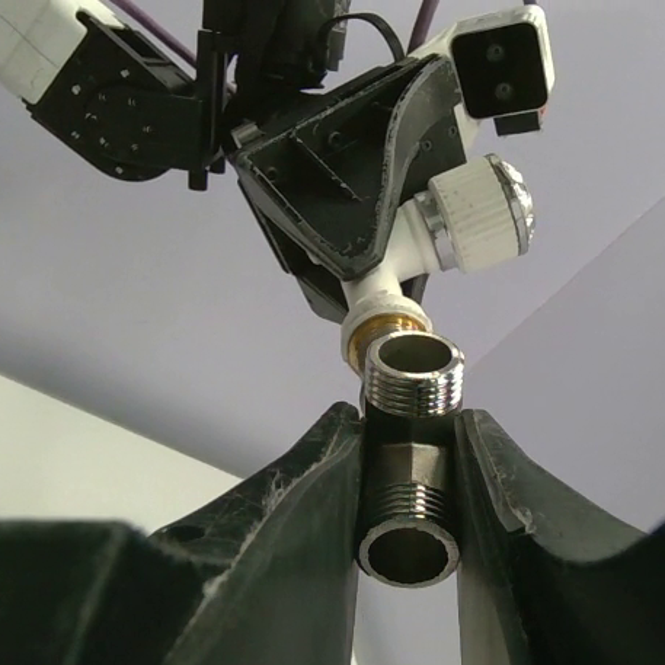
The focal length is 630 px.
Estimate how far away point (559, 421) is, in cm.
87.2
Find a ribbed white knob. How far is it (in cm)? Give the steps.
Position in the image: (480, 197)
Opposite edges: (468, 163), (504, 261)
Size in the image = sqrt((504 - 468)^2 + (261 - 163)^2) = 104 px
Actual size: about 3.6 cm
Depth = focal length * actual size / size in the image = 630 * 3.6 / 104 = 21.8 cm
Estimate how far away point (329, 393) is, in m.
0.956
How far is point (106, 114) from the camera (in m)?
0.316
